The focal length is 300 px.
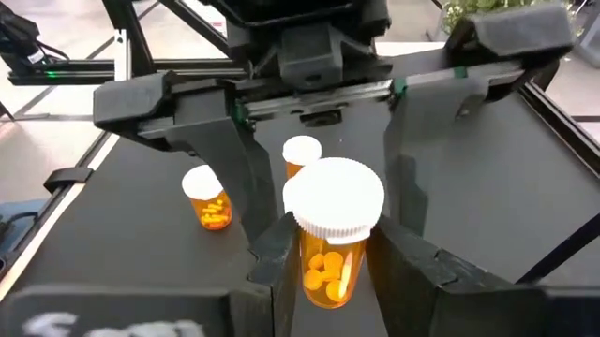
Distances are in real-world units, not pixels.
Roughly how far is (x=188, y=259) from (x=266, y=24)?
28.7 centimetres

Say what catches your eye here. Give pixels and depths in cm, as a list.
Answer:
- amber bottle (330, 246): 8.7 cm

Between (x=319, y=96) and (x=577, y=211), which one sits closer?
(x=319, y=96)

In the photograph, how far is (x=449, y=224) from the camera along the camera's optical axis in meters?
0.35

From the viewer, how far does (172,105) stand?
124 millimetres

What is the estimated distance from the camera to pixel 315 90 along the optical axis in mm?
132

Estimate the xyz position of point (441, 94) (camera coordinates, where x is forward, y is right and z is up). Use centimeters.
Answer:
(10.9, 5.1, 2.8)

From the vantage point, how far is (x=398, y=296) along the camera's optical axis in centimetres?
7.5

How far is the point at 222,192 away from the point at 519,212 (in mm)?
353

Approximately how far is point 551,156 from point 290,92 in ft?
1.55

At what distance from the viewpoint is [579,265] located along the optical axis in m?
0.32

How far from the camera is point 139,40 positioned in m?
0.56

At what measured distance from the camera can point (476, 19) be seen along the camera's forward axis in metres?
0.10

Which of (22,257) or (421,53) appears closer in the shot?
(421,53)

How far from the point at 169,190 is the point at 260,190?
0.32 meters

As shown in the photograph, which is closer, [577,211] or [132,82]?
[132,82]

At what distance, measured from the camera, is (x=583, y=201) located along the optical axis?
37.5cm

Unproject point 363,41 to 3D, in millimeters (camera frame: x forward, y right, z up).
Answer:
(122, 25, 52)
